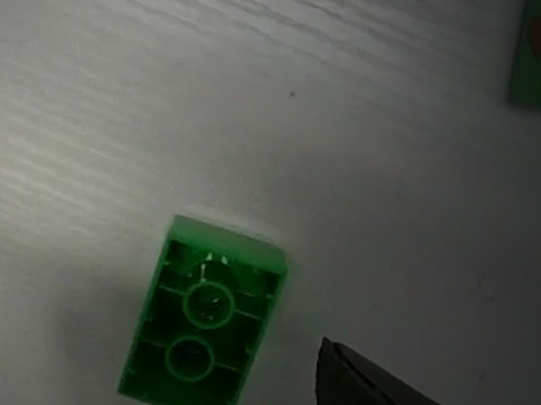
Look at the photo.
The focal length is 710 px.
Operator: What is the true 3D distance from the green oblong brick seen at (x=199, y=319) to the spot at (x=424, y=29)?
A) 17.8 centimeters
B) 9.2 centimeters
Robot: B
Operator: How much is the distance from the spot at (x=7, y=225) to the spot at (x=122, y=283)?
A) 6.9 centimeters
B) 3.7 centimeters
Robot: B
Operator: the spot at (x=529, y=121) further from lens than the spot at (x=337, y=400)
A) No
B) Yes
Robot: B
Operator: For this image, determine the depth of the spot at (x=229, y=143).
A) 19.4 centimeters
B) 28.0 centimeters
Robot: A
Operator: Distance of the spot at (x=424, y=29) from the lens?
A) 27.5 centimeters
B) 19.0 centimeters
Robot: B
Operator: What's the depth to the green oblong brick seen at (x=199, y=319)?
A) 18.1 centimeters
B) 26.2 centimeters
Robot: A
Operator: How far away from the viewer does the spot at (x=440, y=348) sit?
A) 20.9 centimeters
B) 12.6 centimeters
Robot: A
